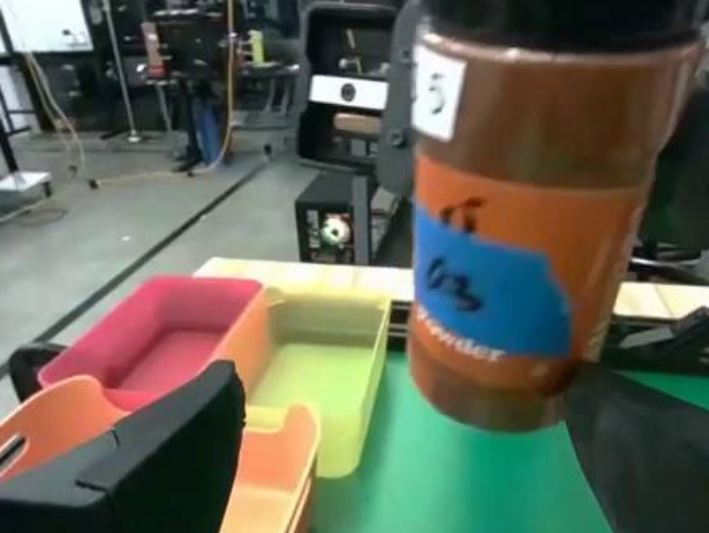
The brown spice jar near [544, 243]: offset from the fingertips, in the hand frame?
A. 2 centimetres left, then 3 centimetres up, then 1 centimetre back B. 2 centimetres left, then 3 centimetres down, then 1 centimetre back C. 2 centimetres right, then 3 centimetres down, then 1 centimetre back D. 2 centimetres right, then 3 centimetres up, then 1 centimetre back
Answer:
D. 2 centimetres right, then 3 centimetres up, then 1 centimetre back
